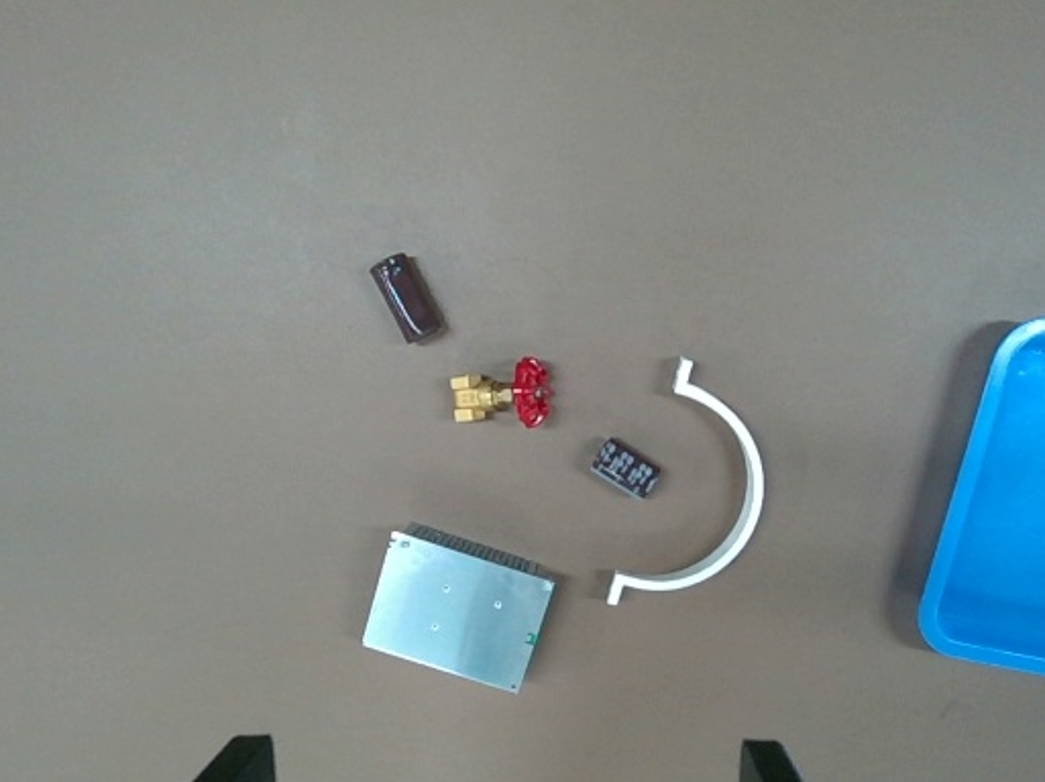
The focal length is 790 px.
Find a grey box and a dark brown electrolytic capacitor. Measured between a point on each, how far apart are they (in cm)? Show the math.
Grey box: at (461, 603), depth ≈ 61.2 cm
Dark brown electrolytic capacitor: at (398, 277), depth ≈ 58.2 cm
Gap in the image plane ≈ 24.8 cm
Depth gap = 61.2 - 58.2 = 3.0 cm
Distance = √(gap in the image plane² + depth gap²) = √(24.8² + 3.0²) = 25.0 cm
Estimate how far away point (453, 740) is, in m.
0.68
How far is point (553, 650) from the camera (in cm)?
65.6
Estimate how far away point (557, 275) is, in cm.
59.8
